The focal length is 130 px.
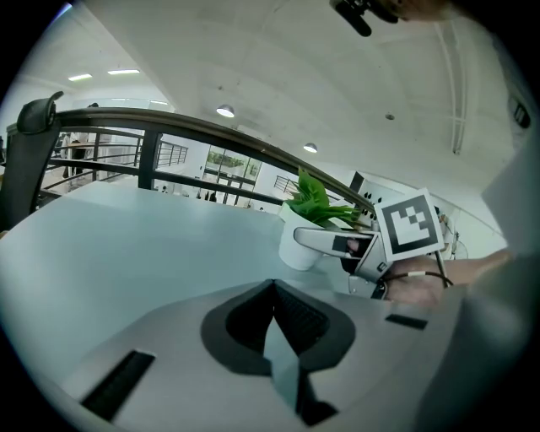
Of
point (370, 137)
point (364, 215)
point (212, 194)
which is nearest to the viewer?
point (370, 137)

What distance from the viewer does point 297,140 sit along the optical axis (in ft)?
18.725

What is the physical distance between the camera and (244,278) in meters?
0.176

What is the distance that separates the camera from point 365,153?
3.358 m

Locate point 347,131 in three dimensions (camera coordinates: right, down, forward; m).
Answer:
(2.726, -3.086, 3.609)

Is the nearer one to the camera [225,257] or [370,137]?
[225,257]

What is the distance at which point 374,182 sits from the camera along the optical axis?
14.652 ft

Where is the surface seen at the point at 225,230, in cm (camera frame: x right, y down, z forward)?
(-10.0, 2.9, 27.5)

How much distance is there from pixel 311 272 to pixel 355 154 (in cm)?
504.5

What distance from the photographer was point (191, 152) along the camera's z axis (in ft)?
18.426

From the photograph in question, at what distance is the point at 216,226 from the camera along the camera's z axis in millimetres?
276

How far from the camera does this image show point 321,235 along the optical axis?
0.167 m

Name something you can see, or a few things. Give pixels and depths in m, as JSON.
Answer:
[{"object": "pot", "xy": [294, 247], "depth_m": 0.207}]

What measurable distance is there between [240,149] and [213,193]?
7847mm

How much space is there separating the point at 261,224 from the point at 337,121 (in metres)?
4.940

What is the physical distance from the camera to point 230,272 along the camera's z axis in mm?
178

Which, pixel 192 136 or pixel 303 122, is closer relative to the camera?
pixel 192 136

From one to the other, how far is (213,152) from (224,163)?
826 mm
